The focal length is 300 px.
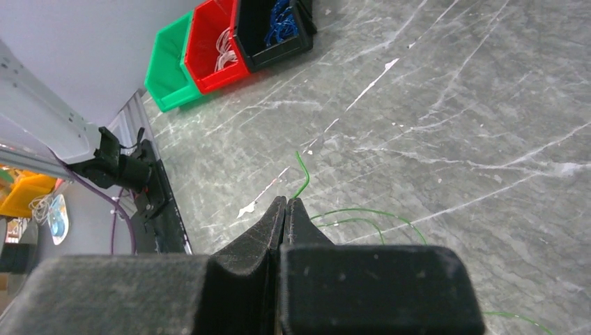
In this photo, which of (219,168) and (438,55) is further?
(219,168)

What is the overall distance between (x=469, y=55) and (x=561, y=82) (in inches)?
3.85

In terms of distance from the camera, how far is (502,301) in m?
0.270

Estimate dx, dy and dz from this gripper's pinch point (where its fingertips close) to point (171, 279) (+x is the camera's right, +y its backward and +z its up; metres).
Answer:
(-0.008, 0.117, 0.007)

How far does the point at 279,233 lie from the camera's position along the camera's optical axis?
0.098 metres

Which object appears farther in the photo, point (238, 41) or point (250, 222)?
point (238, 41)

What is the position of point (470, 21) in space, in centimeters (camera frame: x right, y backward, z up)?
(21.2, -37.6, 18.2)

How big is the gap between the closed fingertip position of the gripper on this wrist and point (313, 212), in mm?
257

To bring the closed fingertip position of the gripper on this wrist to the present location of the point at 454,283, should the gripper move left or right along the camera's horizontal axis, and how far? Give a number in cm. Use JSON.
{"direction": "right", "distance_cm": 2.2}

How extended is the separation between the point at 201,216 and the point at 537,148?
0.468m

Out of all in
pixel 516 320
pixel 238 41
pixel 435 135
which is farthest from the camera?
pixel 238 41

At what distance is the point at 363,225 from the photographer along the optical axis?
0.361m

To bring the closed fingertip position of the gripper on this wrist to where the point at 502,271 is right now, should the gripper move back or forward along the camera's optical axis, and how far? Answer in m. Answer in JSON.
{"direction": "forward", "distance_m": 0.128}

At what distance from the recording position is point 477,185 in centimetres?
31.2

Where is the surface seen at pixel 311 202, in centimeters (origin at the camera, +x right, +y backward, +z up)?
(1.4, -40.9, -4.9)

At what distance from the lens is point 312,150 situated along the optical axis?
43.7 cm

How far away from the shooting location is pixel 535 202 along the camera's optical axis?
0.924 feet

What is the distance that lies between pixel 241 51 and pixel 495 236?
44.3 cm

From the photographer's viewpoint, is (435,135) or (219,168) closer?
(435,135)

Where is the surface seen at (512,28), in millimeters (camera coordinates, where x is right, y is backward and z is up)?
(245, -346, 158)

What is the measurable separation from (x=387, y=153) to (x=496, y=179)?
0.119 metres

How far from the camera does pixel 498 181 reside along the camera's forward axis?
30.3 centimetres

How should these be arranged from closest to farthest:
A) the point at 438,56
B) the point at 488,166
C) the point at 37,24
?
1. the point at 488,166
2. the point at 438,56
3. the point at 37,24

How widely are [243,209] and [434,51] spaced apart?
1.140 feet

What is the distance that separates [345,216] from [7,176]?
100.3 centimetres

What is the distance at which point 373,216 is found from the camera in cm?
35.8

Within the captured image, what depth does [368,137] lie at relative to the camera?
0.396m
